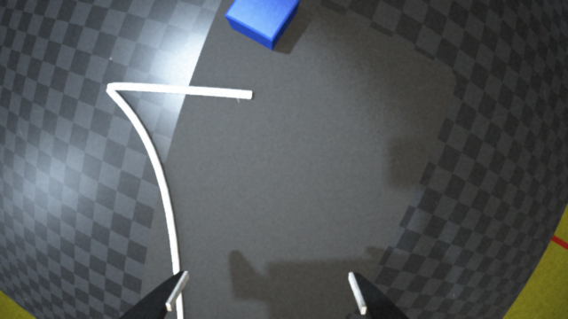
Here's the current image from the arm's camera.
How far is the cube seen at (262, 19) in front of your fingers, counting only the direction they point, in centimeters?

around 3.5 cm

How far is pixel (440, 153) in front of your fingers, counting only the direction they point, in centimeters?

around 8.1 cm

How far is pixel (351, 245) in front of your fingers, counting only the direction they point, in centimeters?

around 8.0 cm

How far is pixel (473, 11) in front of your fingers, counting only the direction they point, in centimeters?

around 7.9 cm

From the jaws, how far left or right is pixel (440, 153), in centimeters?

right: 15.2 cm

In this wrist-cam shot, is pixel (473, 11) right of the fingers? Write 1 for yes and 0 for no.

1

